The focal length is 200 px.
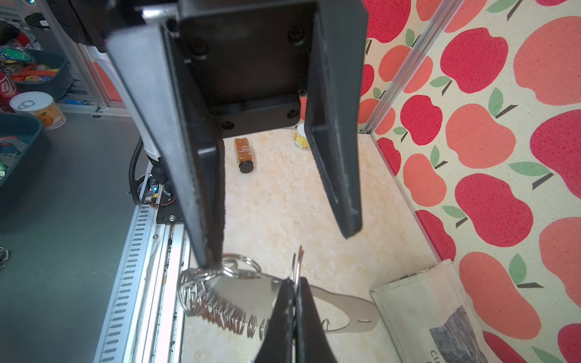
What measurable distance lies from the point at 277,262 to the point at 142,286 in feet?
0.94

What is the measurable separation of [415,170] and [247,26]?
0.82 m

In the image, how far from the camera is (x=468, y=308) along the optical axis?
0.52 m

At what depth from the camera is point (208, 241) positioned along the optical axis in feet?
0.21

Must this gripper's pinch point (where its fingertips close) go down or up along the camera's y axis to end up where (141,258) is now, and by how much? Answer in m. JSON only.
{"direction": "down", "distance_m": 0.123}

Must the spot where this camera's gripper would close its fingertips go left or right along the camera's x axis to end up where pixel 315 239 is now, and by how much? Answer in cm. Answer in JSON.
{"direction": "right", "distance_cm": 6.3}

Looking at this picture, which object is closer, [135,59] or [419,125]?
[135,59]

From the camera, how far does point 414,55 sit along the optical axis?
0.73 m

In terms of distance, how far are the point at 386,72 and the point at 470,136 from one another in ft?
1.18

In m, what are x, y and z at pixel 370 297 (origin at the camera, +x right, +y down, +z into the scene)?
(0.196, 0.295, 0.517)

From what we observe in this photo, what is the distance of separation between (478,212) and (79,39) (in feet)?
2.97

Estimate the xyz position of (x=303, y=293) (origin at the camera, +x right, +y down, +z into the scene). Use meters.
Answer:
(0.004, 0.045, 0.081)

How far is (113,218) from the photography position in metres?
0.47

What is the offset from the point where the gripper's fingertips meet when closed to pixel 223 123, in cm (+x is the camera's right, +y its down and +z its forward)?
(-4.1, -7.8, 2.7)

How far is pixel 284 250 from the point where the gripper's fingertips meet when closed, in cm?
45.9

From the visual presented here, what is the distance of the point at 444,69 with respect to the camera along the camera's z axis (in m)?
0.66

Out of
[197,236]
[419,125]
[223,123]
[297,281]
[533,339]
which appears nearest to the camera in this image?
[197,236]

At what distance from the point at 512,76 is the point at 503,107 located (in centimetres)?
7.0

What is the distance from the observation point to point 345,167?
7.0 centimetres

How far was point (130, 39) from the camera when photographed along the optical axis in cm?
6.6

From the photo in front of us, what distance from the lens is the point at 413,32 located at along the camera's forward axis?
683mm

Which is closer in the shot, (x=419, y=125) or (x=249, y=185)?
(x=249, y=185)

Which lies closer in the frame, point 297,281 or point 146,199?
point 297,281

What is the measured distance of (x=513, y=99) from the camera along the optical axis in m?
0.50

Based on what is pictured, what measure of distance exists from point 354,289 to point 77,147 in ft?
2.69

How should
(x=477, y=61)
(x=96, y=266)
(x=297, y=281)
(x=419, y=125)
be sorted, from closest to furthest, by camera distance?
1. (x=297, y=281)
2. (x=96, y=266)
3. (x=477, y=61)
4. (x=419, y=125)

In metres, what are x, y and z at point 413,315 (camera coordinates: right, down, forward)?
(0.268, 0.296, 0.453)
